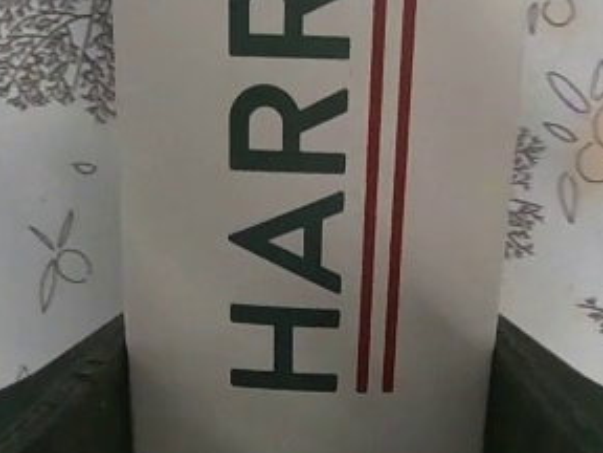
What distance separates point column 419, row 7 from the camera?
Its depth is about 10.7 centimeters.
Is point column 566, row 139 farther from the camera than point column 183, row 11, or is it the other way around?
Point column 566, row 139.
Point column 135, row 5 — depth?
Estimated at 10.9 centimeters.
How much is the distance from point column 135, row 5 to point column 183, row 11?
It comes to 0.6 centimeters.
Distance to point column 547, row 256 exceeds distance to point column 220, row 154 by how much?
by 4.2 centimeters
Is point column 382, row 7 less than 18 centimeters from the camera? Answer yes or no.
Yes
Between point column 220, row 154 and point column 382, row 7, how far is it?
2.9 centimeters or so.
